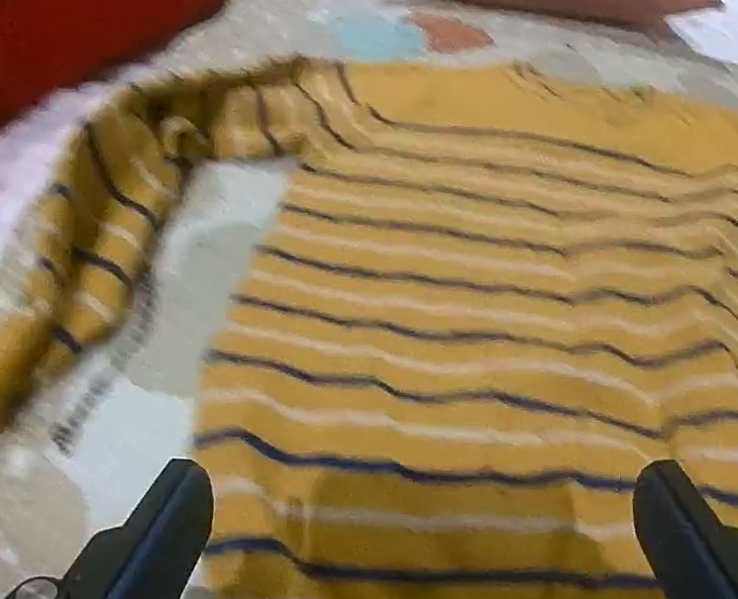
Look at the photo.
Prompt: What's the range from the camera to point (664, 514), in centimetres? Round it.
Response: Roughly 9 cm.

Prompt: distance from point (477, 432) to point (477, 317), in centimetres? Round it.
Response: Roughly 7 cm.

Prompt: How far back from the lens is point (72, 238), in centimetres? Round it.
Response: Roughly 27 cm.

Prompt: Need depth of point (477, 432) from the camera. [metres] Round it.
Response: Roughly 0.23 m.

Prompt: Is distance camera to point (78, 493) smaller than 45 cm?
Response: Yes.

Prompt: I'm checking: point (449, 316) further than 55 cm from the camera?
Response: No.

